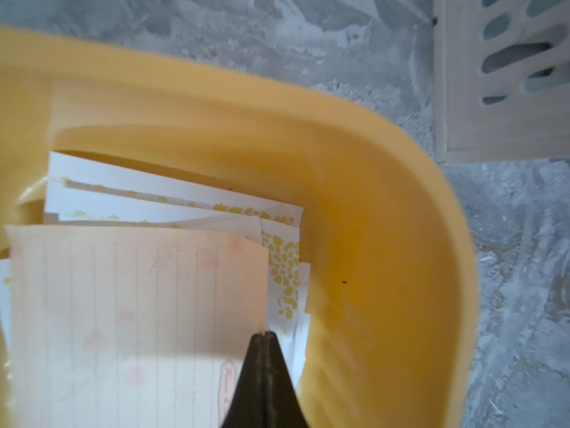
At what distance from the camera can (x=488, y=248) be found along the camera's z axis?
15.2cm

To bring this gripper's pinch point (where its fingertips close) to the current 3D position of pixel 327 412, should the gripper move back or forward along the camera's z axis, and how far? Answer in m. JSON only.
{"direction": "forward", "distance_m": 0.020}

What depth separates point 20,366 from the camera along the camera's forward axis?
84 mm

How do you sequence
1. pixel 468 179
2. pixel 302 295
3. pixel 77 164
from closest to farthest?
pixel 77 164 < pixel 302 295 < pixel 468 179

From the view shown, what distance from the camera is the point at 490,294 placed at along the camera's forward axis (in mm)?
157

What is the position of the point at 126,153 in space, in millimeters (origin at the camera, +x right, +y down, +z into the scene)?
(-61, -21, 86)

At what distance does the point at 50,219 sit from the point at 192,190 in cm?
5.2

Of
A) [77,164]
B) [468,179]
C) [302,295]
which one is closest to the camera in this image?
[77,164]

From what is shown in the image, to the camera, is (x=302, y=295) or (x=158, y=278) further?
(x=302, y=295)

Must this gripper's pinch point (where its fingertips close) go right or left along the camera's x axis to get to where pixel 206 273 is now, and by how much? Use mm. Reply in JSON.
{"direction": "left", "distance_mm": 24}

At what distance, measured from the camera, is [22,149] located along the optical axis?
0.073m

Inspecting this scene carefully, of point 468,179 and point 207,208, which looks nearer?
point 207,208

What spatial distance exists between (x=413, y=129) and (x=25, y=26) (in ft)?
0.573

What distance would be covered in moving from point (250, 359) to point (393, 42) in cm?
14.5

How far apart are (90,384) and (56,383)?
1.3 centimetres

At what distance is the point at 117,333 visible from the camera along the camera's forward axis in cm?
8.9

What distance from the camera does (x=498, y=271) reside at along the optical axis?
0.156 meters

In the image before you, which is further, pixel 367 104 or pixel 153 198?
pixel 367 104

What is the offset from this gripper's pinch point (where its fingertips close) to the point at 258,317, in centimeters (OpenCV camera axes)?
(-0.4, -0.8, 0.6)

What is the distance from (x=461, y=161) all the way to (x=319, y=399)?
5.02 inches

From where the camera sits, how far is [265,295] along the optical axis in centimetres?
10.1

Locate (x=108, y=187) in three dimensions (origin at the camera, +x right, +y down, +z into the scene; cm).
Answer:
(-6.7, -1.0, 8.5)

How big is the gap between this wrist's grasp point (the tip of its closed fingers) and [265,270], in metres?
0.028

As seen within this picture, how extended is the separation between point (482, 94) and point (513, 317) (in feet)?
0.441

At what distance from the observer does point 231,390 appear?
10.3cm

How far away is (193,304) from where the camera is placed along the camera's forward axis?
0.309 ft

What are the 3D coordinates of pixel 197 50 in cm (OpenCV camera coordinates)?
(-3.8, -6.6, 9.9)
